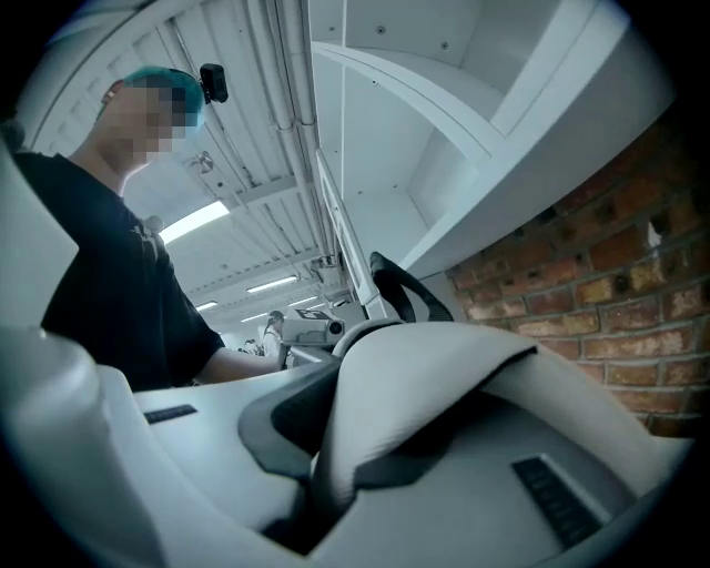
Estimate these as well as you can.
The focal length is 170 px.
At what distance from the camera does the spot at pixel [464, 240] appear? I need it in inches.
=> Estimated at 7.4 inches.
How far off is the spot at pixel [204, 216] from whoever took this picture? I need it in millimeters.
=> 1254 millimeters.
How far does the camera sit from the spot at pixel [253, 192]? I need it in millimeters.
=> The spot at pixel [253, 192] sits about 1622 millimeters away.
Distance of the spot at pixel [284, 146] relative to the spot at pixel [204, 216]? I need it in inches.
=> The distance is about 40.9 inches.
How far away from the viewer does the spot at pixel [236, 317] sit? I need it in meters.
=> I'd say 3.833 meters.
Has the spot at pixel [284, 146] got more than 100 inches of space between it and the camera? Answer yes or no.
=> No.
